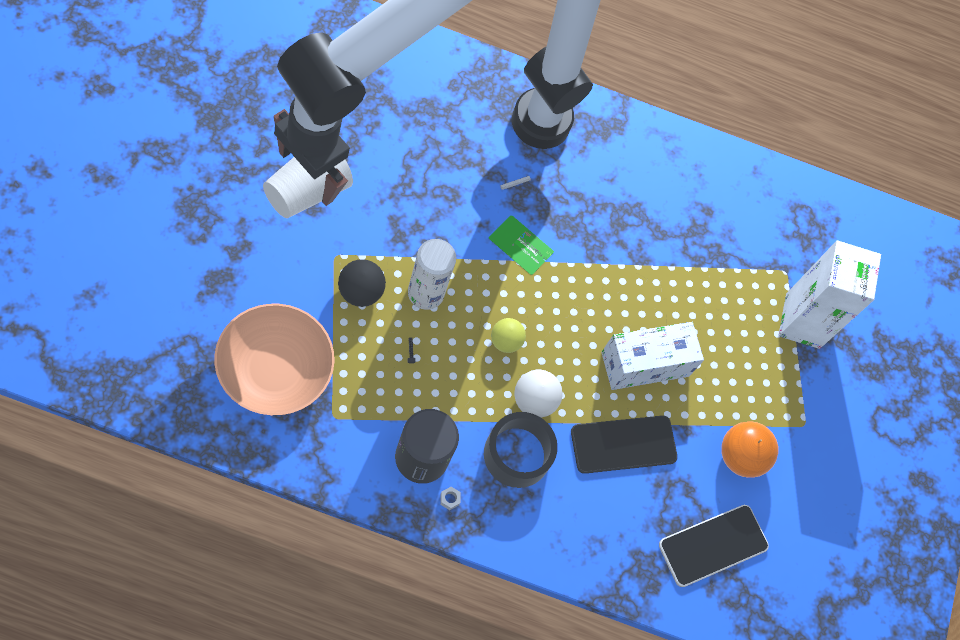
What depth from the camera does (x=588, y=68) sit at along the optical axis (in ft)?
10.17

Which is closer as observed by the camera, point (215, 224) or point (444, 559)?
point (215, 224)

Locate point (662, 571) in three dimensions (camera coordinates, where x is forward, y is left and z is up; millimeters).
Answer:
(1827, -249, -344)

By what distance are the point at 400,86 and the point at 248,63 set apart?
231 mm

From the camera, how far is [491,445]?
1.80 meters

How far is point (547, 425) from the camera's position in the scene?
182.8 centimetres

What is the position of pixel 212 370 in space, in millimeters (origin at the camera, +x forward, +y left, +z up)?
(1834, 367, -69)

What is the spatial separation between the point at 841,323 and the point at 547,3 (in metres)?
1.50

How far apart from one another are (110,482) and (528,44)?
53.65 inches

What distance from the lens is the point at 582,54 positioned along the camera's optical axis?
1837mm

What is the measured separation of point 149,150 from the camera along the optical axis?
6.367ft

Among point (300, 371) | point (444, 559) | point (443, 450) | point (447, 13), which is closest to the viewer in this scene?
point (447, 13)

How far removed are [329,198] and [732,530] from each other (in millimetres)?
721

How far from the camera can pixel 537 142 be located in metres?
2.02

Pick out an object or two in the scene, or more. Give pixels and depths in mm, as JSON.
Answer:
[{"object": "phone", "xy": [623, 444], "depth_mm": 1877}, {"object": "ball", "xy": [508, 335], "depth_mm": 1869}]

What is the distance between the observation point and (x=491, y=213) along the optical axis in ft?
6.52

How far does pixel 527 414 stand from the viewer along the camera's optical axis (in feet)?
6.00
